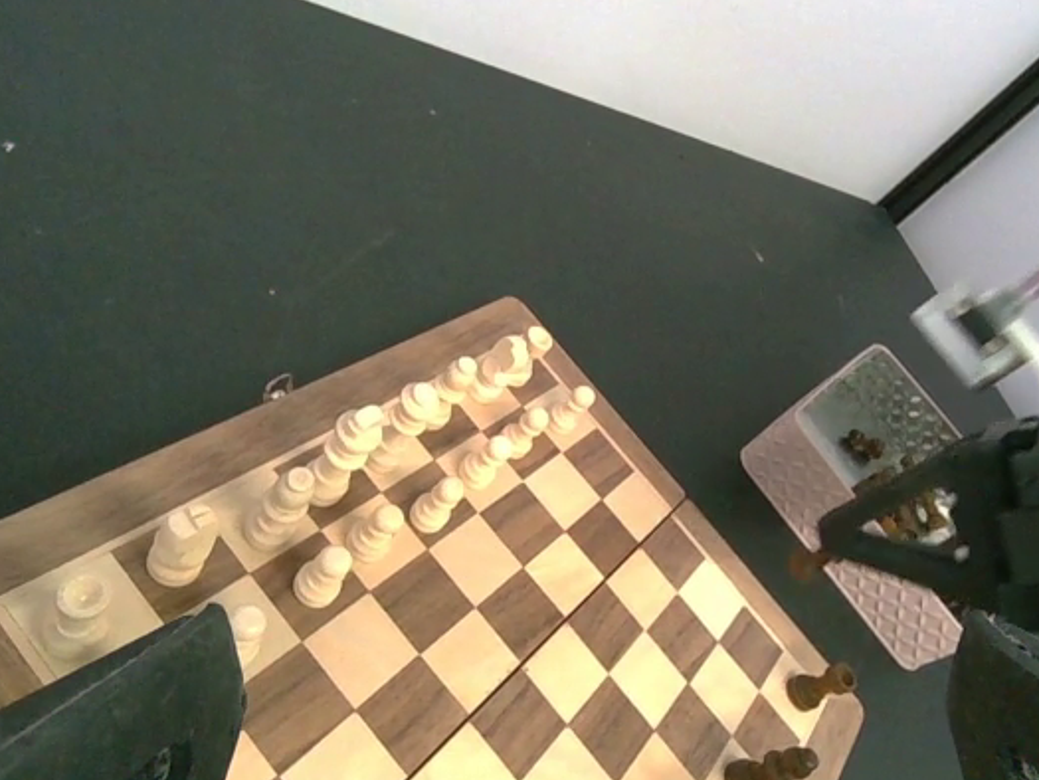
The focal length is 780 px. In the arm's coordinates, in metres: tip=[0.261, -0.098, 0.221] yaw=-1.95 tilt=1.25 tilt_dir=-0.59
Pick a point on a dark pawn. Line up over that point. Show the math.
Dark pawn: at (780, 767)
Spot straight below the gripper: below the picture
Offset right in the picture ≈ 0.187 m
Offset up in the picture ≈ 0.058 m
Picture right, in the arm's axes = (cos(yaw), sin(yaw)) = (cos(-1.95), sin(-1.95)) = (-0.370, -0.929)
Picture up, in the arm's axes = (-sin(yaw), cos(yaw)) = (0.929, -0.370)
Move = offset right · picture right + offset up · picture up = 0.187 · (-0.370, -0.929) + 0.058 · (0.929, -0.370) = (-0.015, -0.195) m
Goal = tip + move = (0.261, -0.098) + (-0.015, -0.195) = (0.246, -0.293) m
Length of the move = √((-0.015)² + (-0.195)²) = 0.196 m
Lined up to begin with (within 0.02 m)? 0.196 ≥ 0.02, so no
